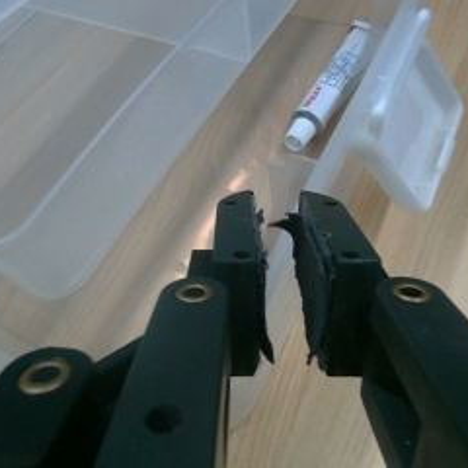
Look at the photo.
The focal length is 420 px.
1. How wide is the small white tube seen at (328, 86) from the gripper's point of view? [cm] Round it. Tell me briefly.
Somewhere near 2 cm.
2. How far from the camera would you say the white latch seen at (418, 125) is? [cm] Round it. Tell me briefly.
About 19 cm.
3. depth of the small white tube seen at (328, 86)
[cm] Round it. Answer in a sentence.
It's 27 cm away.
